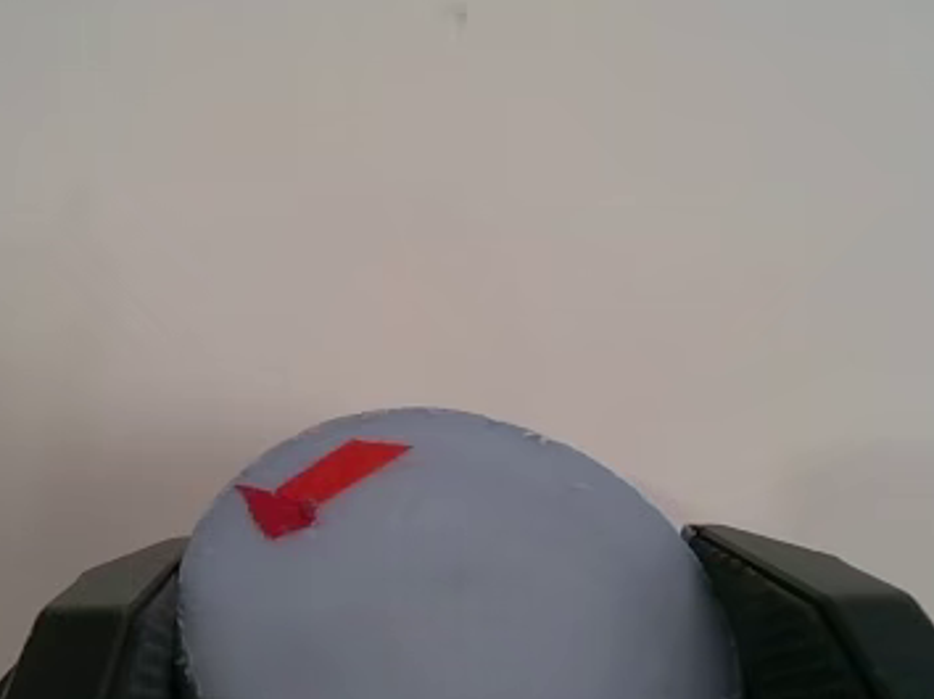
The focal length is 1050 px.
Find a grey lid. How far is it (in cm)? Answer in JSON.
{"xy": [460, 658], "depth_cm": 8.2}
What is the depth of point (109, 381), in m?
0.164
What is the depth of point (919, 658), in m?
0.069
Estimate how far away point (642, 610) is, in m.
0.088
